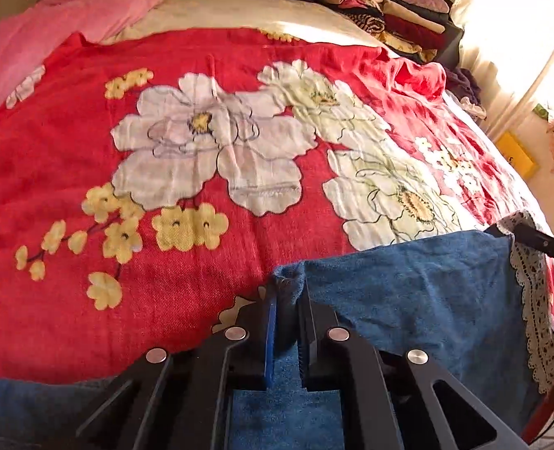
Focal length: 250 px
Is distance camera to the spot at pixel column 188, row 283 smaller than 6.4 centimetres?
no

what is distance between the red floral blanket at pixel column 162, row 274 and the cream sheet at pixel column 245, row 14
[centimetres] Number only.
80.8

How far is the red floral blanket at pixel column 162, row 274 from me, looking through this camera, in centimetres? Number only.
12.3

What's the depth to the cream sheet at pixel column 245, row 14, in centimetres? Number only.
57.5

What is the depth value of the spot at pixel column 270, row 194, in centimetres? Number only.
16.1

